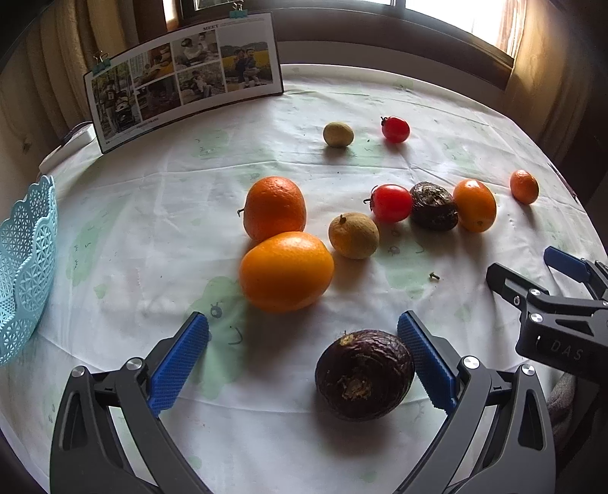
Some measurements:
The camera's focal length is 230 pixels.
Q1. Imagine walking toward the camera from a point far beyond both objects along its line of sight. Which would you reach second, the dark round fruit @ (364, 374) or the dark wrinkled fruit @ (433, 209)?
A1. the dark round fruit

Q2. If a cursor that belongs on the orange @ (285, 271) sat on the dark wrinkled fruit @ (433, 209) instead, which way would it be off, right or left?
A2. right

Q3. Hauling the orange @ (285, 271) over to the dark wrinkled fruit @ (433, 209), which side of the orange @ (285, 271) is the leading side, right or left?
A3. right

